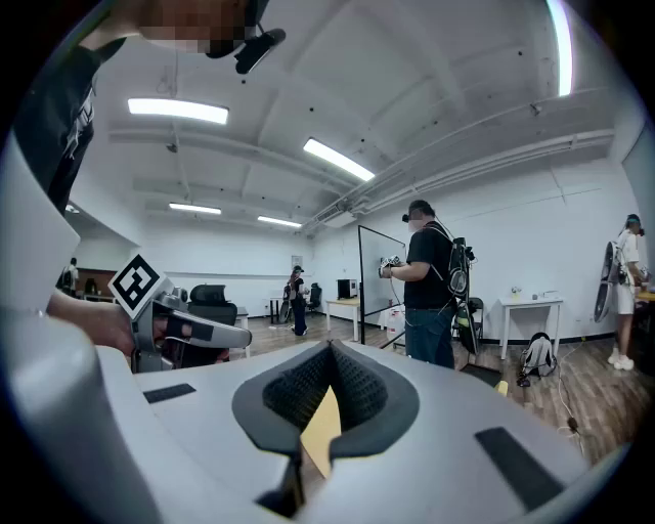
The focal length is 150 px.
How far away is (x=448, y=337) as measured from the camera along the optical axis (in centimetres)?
98.9

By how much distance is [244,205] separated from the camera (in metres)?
3.915

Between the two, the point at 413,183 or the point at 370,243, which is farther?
the point at 413,183

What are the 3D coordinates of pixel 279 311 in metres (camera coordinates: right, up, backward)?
(-1.679, -1.525, -4.861)

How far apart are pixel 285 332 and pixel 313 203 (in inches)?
149.39

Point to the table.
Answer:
[530,302]

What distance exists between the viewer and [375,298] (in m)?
1.682

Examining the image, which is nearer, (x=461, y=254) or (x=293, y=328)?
(x=461, y=254)

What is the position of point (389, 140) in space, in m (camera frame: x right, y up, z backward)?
(1.175, 2.515, -2.546)

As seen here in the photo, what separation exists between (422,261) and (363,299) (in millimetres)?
709

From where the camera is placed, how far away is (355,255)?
190.51 inches

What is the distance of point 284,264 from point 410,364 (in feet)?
19.823

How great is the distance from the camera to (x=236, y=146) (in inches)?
87.70

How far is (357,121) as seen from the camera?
214.9 centimetres

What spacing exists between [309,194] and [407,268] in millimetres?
3860

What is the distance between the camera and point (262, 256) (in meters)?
5.361

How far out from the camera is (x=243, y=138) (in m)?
2.191
